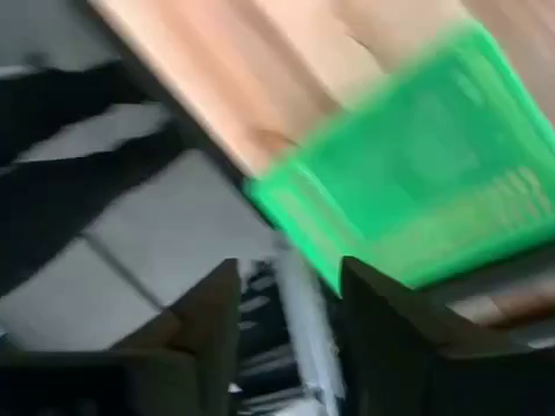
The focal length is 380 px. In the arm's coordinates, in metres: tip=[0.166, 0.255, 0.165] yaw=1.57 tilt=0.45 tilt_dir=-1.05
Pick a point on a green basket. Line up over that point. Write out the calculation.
Green basket: pixel (434, 198)
Going straight down, the gripper lands at: (375, 105)
Gap right in the image ≈ 0.050 m
Gap up in the image ≈ -0.060 m
Image right, in the arm's axes = (cos(yaw), sin(yaw)) = (cos(1.57), sin(1.57)) = (0.001, 1.000)
Image up, in the arm's axes = (-sin(yaw), cos(yaw)) = (-1.000, 0.001)
Move = gap right × image right + gap up × image up = 0.050 × (0.001, 1.000) + (-0.060) × (-1.000, 0.001) = (0.060, 0.050) m
New position = tip + move = (0.166, 0.255) + (0.060, 0.050) = (0.226, 0.305) m
Length of the move = √(0.060² + 0.050²) = 0.078 m
Lined up to begin with (within 0.02 m)? 0.078 ≥ 0.02, so no
